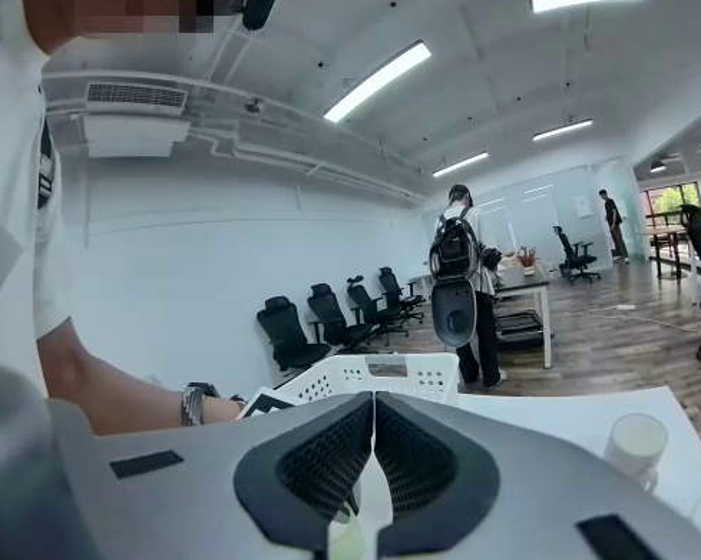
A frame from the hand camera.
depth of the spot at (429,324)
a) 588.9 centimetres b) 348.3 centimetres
b) 348.3 centimetres
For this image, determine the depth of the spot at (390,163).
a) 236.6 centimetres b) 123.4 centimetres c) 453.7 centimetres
c) 453.7 centimetres
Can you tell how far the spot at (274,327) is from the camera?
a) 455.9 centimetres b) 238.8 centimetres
b) 238.8 centimetres
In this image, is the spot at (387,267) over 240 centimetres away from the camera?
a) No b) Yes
b) Yes
